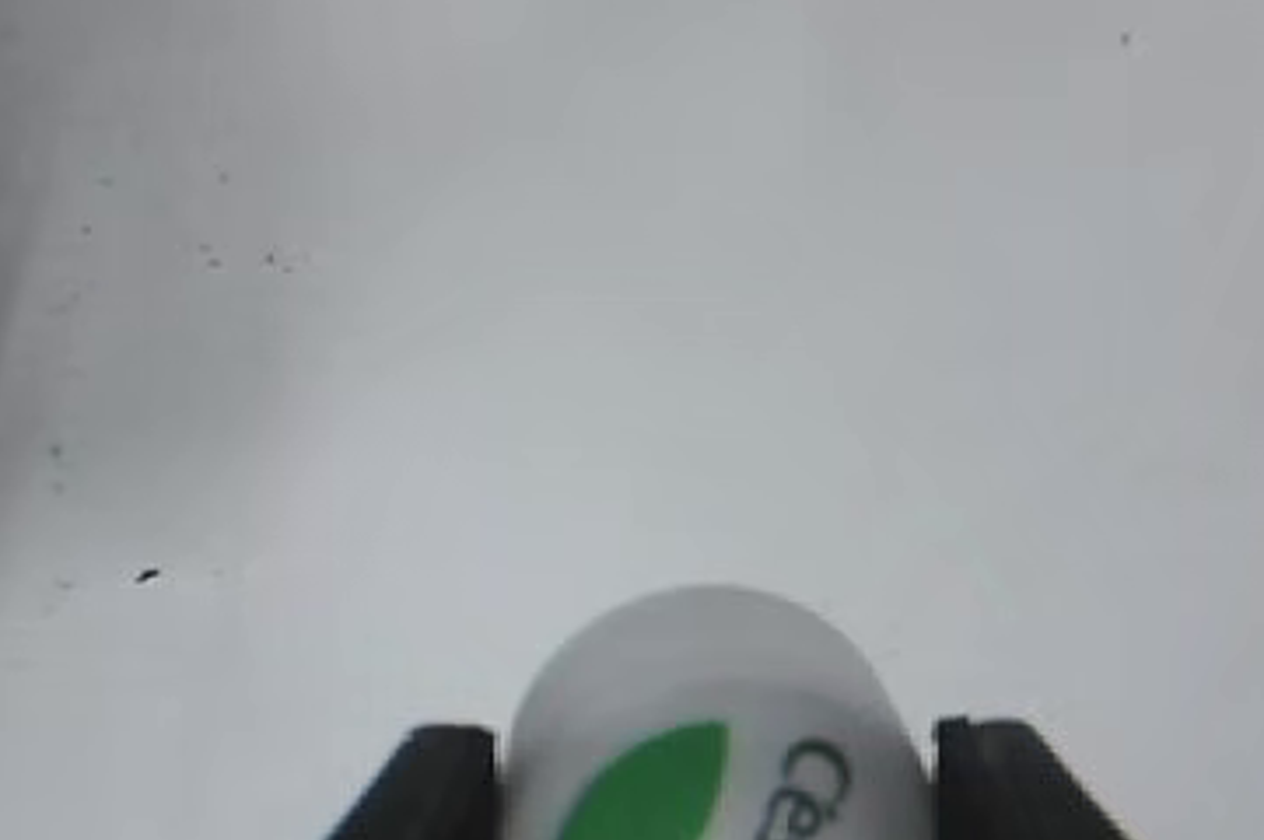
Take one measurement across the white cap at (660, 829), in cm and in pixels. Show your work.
Real size ≈ 2.8 cm
Edges: (502, 829), (933, 829)
Size in pixels = 933 − 502 = 431 px
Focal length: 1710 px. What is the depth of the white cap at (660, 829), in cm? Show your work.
Distance = focal length × real size / size in pixels = 1710 × 2.8 / 431 = 11.1 cm
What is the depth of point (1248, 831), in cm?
30.4
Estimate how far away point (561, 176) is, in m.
0.287
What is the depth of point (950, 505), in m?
0.295
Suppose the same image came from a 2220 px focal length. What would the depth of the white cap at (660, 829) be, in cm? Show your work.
Distance = focal length × real size / size in pixels = 2220 × 2.8 / 431 = 14.4 cm
